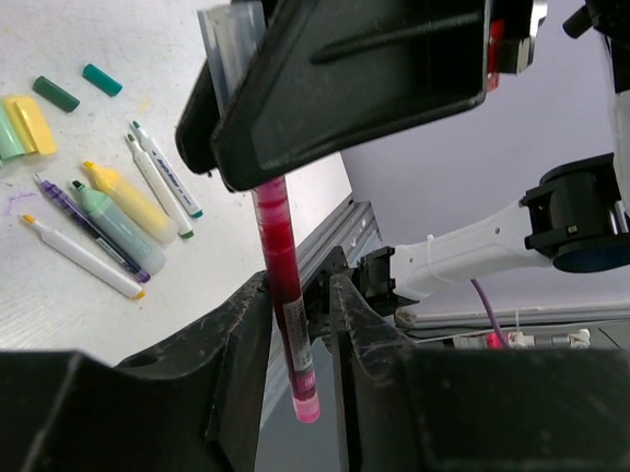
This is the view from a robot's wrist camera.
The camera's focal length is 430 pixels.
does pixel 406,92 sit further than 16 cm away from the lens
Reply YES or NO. NO
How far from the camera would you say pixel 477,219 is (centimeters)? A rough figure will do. 83 cm
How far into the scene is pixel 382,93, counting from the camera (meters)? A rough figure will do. 0.12 m
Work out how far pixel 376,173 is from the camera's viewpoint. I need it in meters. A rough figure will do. 0.86 m
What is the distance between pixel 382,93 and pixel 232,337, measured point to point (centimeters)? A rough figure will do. 7 cm
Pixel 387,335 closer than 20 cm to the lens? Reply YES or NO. YES
